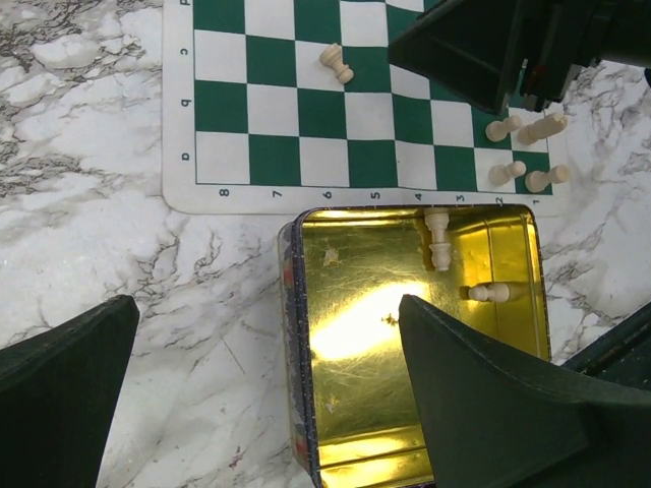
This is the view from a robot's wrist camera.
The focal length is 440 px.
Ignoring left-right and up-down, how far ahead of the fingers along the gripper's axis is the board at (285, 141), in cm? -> 18.0 cm
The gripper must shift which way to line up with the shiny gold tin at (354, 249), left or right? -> right
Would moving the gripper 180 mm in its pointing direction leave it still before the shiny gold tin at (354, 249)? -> no
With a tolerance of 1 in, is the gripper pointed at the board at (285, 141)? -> no
